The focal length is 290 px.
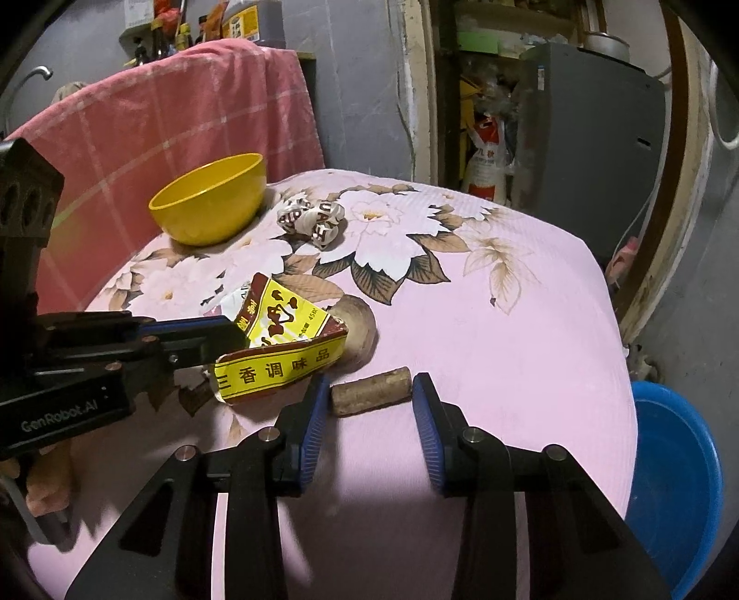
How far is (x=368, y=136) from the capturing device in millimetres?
560

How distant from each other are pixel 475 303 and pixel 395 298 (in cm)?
4.6

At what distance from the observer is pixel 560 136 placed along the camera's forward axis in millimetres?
617

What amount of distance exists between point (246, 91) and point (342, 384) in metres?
0.46

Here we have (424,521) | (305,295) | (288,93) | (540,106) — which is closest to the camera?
(424,521)

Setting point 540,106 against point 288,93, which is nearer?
point 288,93

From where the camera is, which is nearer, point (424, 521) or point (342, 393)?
point (424, 521)

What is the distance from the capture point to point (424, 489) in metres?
0.09

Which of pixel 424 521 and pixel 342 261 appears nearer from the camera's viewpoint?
pixel 424 521

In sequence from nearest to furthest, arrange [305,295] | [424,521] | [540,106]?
[424,521]
[305,295]
[540,106]

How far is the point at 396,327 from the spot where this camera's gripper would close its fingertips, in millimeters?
35

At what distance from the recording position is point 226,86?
0.28m

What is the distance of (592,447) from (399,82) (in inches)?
25.41

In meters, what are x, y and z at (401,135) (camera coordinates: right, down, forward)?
(0.077, -0.377, 0.538)

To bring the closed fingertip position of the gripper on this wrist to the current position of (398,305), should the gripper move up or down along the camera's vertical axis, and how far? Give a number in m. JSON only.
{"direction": "up", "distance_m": 0.038}

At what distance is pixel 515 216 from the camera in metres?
0.22

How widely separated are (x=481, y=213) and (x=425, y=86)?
1.467 feet

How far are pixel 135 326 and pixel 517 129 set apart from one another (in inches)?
58.85

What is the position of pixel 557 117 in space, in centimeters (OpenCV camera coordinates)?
(59.0, -59.0, 57.8)

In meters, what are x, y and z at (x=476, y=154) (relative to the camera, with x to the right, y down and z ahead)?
(0.561, -0.780, 1.222)

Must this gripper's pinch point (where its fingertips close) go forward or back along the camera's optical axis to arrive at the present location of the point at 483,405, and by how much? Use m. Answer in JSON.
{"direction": "back", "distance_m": 0.022}

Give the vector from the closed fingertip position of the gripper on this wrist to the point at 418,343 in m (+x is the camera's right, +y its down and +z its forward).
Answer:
(0.024, -0.019, 0.008)

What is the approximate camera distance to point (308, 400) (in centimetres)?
9.8

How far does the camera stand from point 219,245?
258 millimetres

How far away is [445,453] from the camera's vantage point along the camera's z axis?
7.2 cm

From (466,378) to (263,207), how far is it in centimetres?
26.8

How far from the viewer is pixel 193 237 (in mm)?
236
